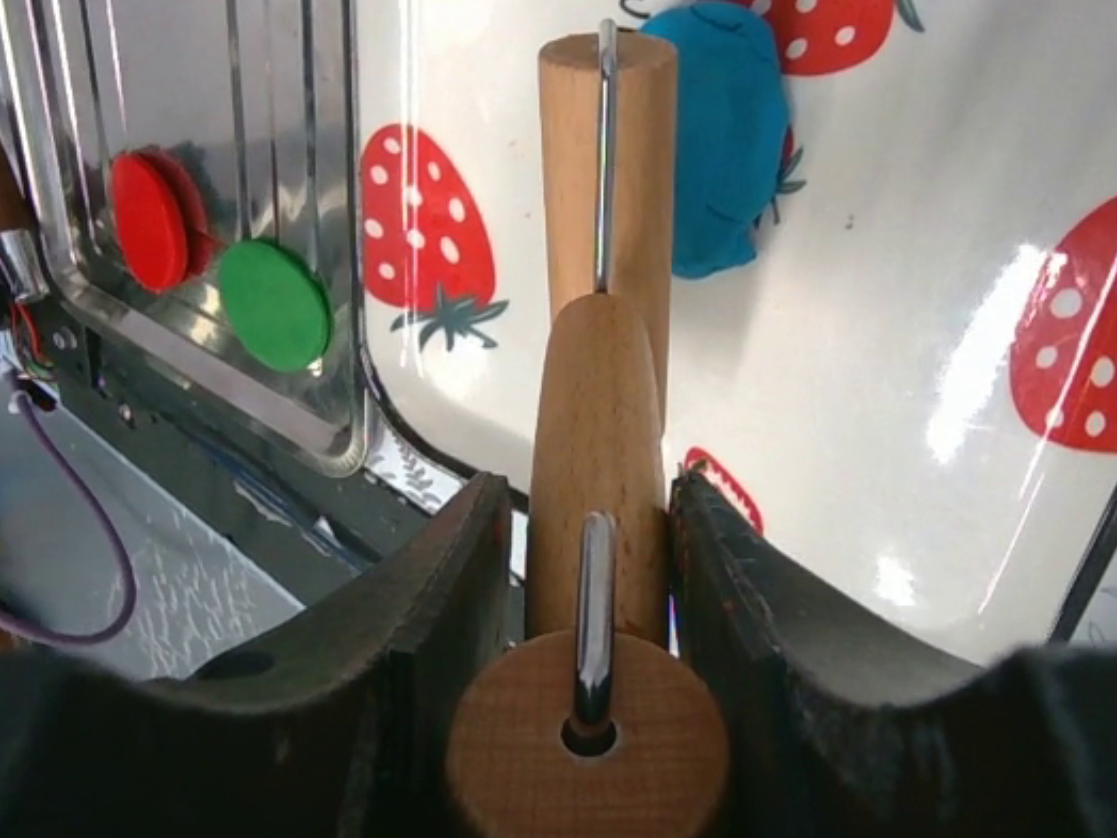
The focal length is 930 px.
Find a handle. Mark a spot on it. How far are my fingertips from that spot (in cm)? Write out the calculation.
Where the fingertips would meet: pixel (590, 491), depth ≈ 14.9 cm
Handle: pixel (595, 472), depth ≈ 14.6 cm
Ahead = object depth − fingertip depth = 14.6 − 14.9 = -0.3 cm
Right of the fingertips ≈ 0.1 cm
Down from the fingertips ≈ -0.3 cm
Straight-line distance = √(ahead² + right² + down²) = √((-0.3)² + 0.1² + (-0.3)²) = 0.4 cm
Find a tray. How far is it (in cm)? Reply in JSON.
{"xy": [921, 365], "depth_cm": 25.2}
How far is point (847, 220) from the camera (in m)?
0.249
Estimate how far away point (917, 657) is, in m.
0.074
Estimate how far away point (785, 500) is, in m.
0.295
